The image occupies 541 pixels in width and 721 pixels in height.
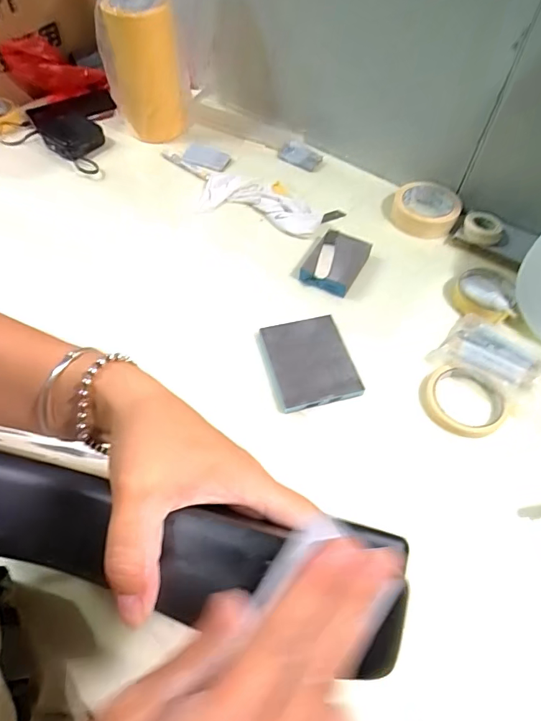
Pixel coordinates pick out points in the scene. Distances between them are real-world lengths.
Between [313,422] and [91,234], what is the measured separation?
0.504 meters

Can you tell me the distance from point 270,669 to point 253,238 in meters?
0.604

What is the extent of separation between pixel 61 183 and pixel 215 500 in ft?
2.430

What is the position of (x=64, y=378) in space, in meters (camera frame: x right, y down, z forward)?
(-0.107, 0.010, 0.233)

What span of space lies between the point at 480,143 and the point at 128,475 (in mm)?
693

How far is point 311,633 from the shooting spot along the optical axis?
0.152 meters

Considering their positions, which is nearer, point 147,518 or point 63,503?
point 147,518

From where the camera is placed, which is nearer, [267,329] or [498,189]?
[267,329]

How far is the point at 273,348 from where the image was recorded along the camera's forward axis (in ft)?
1.809

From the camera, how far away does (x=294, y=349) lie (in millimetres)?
544

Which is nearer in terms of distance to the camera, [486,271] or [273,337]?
[273,337]

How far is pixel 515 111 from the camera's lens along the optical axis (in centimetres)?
61.1

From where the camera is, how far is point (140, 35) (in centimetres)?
70.7

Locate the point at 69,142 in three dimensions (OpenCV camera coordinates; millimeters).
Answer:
(-347, -375, 773)

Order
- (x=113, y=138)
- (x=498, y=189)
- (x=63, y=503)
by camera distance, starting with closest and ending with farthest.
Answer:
(x=63, y=503) < (x=498, y=189) < (x=113, y=138)

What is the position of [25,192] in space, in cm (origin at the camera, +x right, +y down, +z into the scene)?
(-41.7, -28.6, 76.3)

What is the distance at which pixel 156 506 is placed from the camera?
183mm

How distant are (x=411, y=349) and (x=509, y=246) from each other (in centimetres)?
26.0

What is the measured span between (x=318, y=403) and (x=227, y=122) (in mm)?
606

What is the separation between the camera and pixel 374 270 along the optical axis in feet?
2.100

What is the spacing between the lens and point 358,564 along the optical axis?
0.165 meters

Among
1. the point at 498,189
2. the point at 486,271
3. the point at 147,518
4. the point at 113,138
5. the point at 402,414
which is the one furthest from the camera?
the point at 113,138

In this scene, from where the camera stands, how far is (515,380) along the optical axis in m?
0.531
